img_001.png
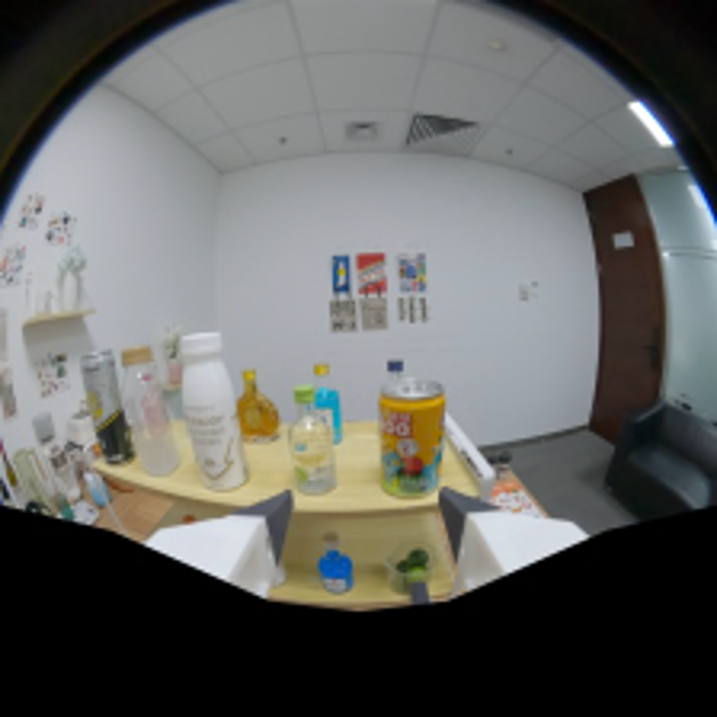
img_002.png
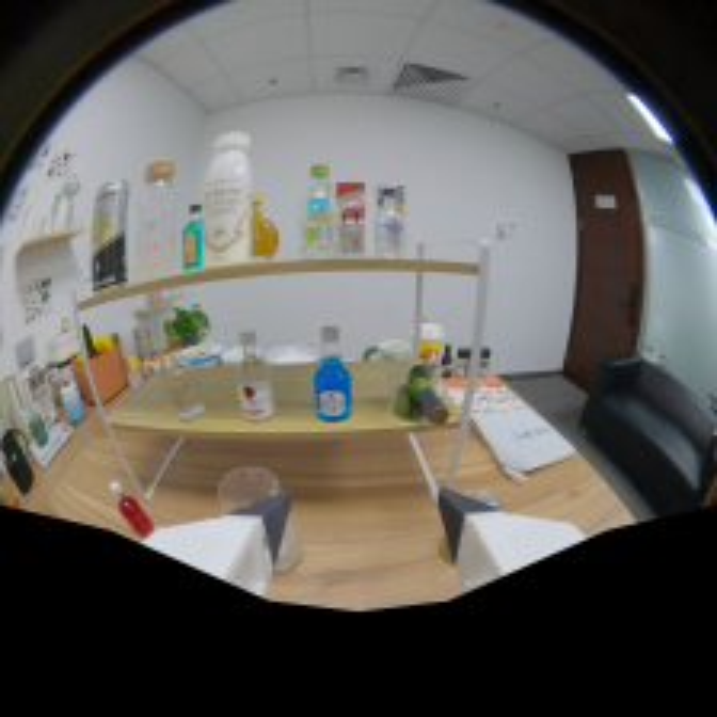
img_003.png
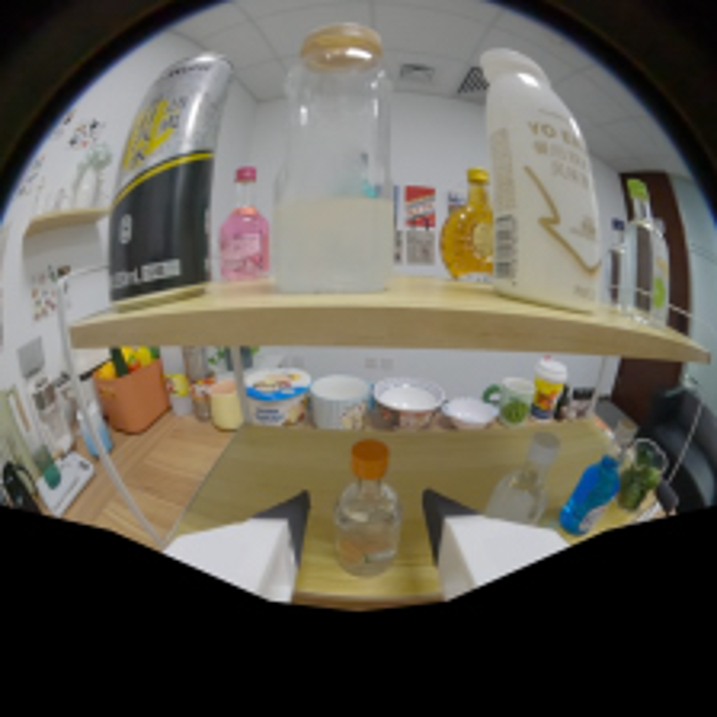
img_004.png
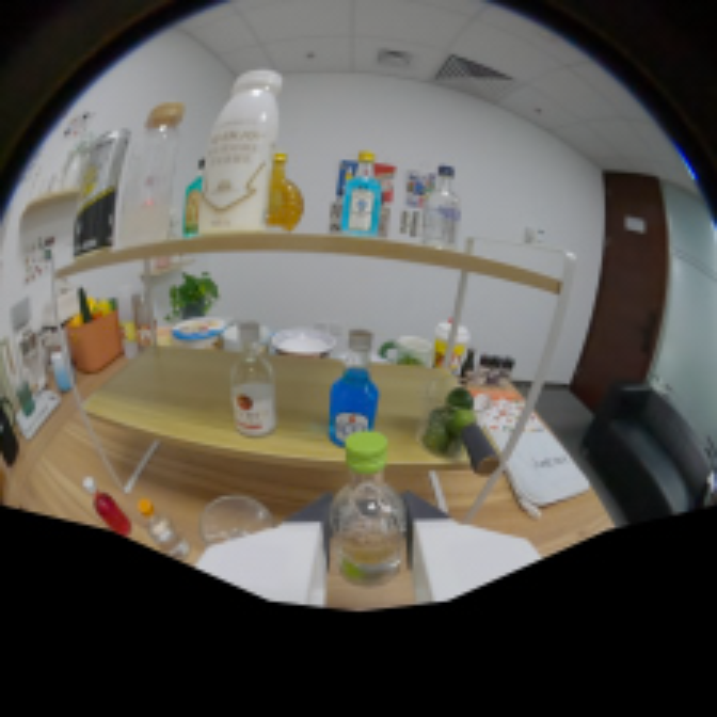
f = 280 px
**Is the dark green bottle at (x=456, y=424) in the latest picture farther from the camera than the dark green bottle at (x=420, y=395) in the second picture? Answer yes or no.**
no

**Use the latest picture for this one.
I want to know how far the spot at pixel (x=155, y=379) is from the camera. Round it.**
~29 centimetres

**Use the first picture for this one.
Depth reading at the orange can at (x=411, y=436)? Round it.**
~20 centimetres

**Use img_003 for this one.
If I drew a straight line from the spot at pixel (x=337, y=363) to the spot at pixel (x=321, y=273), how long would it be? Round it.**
~195 centimetres

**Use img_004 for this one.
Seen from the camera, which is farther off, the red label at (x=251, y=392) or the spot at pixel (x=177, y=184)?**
the spot at pixel (x=177, y=184)

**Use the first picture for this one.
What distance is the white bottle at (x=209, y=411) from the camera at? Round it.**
~21 centimetres

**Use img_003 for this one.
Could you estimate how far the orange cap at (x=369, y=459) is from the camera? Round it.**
~12 centimetres

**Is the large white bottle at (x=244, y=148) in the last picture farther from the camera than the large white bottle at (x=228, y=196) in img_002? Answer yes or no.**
no

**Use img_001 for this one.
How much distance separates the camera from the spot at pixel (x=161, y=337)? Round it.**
~132 centimetres

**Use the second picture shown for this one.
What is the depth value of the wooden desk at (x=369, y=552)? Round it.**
~29 centimetres

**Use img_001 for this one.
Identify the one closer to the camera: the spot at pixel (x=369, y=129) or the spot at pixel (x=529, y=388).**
the spot at pixel (x=369, y=129)

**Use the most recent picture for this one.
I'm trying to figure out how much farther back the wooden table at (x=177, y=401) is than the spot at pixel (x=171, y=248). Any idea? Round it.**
~12 centimetres

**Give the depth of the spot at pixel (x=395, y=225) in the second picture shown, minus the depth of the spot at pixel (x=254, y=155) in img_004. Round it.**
18 centimetres

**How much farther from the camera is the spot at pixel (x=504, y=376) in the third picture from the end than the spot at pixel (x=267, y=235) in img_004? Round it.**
226 centimetres

